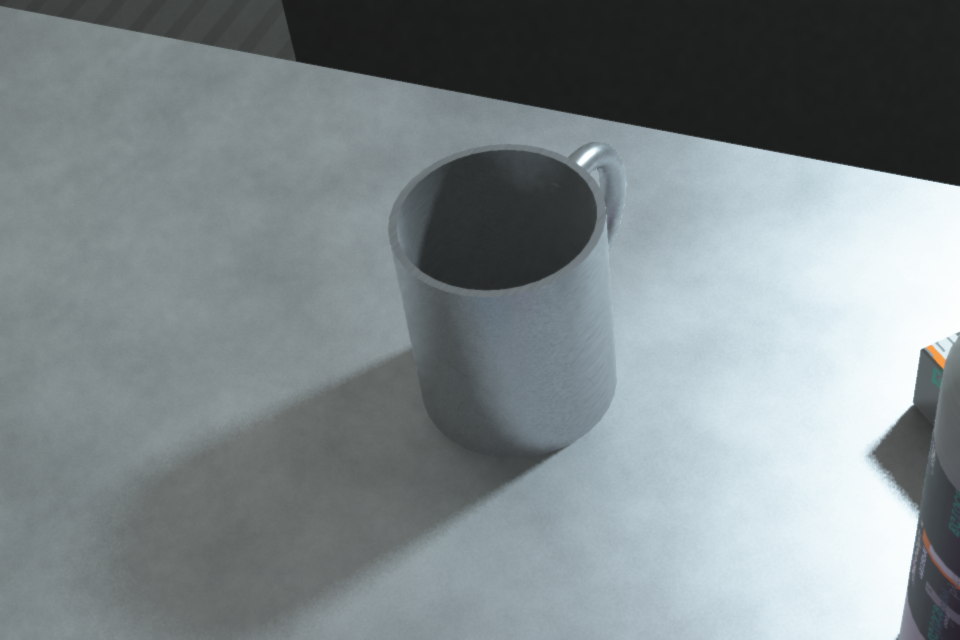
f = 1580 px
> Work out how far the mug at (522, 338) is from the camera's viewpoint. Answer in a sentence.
It's roughly 527 mm from the lens.
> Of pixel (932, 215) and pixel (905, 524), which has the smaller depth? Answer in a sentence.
Pretty sure it's pixel (905, 524).
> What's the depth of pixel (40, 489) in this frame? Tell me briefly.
588 mm or so.
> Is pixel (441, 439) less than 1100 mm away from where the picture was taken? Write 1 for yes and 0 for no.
1
